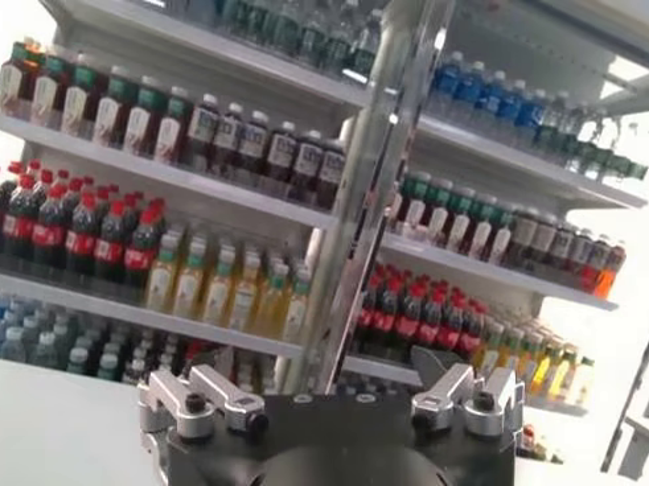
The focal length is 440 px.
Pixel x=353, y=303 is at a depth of 1.1 metres.
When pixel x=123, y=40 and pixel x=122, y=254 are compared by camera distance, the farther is pixel x=123, y=40.
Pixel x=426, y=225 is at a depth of 1.3 metres.
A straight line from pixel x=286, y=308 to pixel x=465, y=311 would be 0.5 metres long.
